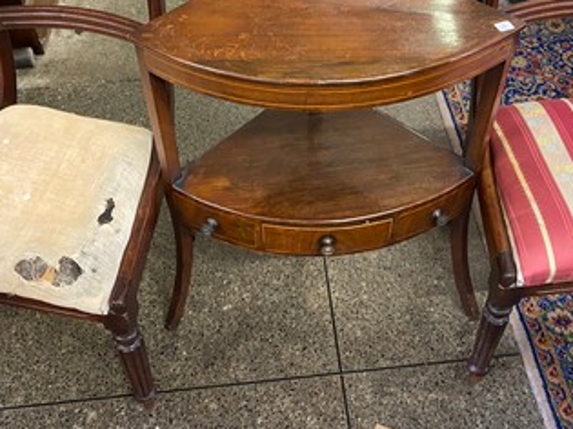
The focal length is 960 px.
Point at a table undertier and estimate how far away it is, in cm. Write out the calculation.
Location: (322, 182)
Opposite edges: (173, 189), (472, 179)
Size in the image = sqrt((472 - 173)**2 + (189 - 179)**2) = 299 px
True size ~ 55.2 cm
Depth = focal length * true size / size in the image = 960 * 55.2 / 299 = 177.2 cm
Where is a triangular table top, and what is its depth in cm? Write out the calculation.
Location: (326, 33)
Opposite edges: (140, 37), (515, 26)
Size in the image = sqrt((515 - 140)**2 + (37 - 26)**2) = 375 px
True size ~ 58.8 cm
Depth = focal length * true size / size in the image = 960 * 58.8 / 375 = 150.5 cm
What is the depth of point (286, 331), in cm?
211.0
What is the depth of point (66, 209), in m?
1.724
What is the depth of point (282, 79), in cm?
142.4
